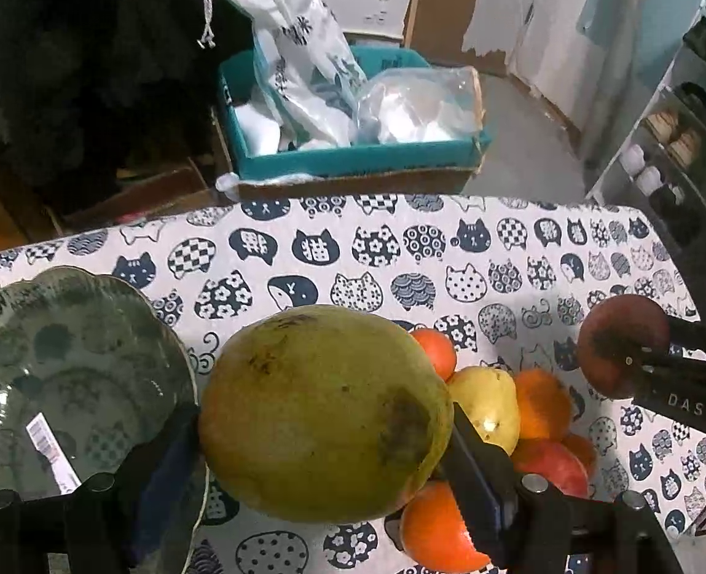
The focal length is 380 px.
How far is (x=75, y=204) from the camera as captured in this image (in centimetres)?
60.4

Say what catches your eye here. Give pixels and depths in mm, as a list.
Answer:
- table [380,260]: 314 mm

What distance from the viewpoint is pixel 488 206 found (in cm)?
36.0

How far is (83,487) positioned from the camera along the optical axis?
0.190ft

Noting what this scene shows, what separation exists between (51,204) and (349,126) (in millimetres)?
656

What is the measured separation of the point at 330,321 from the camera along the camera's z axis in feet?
0.323

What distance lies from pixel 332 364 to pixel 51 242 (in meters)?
0.315

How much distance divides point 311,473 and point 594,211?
48.5cm

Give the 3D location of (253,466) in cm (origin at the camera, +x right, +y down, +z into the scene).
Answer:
(-2.2, 4.1, 7.8)

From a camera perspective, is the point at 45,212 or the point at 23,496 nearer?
the point at 23,496

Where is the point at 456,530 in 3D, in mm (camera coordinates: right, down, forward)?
(57, 125, 162)

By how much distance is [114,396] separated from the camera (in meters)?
0.217

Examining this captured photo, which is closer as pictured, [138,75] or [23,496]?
[23,496]

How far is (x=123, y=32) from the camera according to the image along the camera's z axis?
0.344 m

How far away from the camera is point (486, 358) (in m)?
0.297

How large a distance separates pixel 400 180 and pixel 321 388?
0.447 metres

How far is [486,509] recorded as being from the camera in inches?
2.75

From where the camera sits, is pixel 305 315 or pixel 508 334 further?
pixel 508 334
